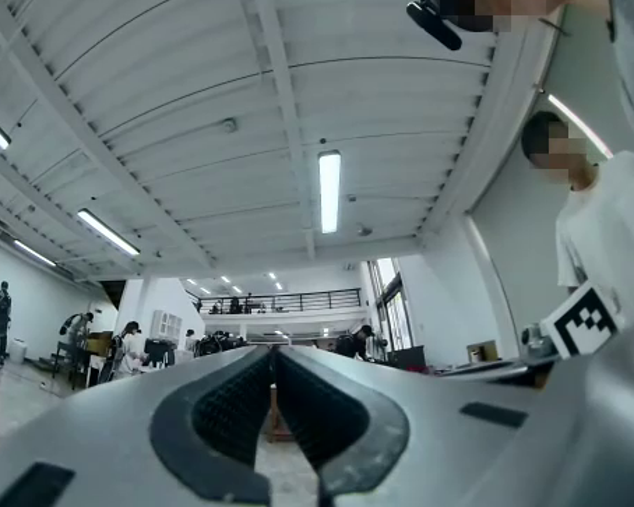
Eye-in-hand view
[INFO] straight-line distance the spot at x=250, y=264 to the spot at x=335, y=289 (m): 3.13
[INFO] straight-line distance the spot at x=157, y=229 to the spot at x=143, y=260 (m): 1.46
[INFO] straight-line distance the spot at x=193, y=113 to the spot at x=372, y=236 (m): 3.07
[INFO] depth of the spot at x=274, y=152 (m): 1.87
[INFO] the spot at x=157, y=229 vs the spot at x=335, y=289 nearer: spot at x=157, y=229
[INFO] the spot at x=250, y=264 depth estimate (m): 3.59
[INFO] range to the spot at x=372, y=236 (m): 3.55
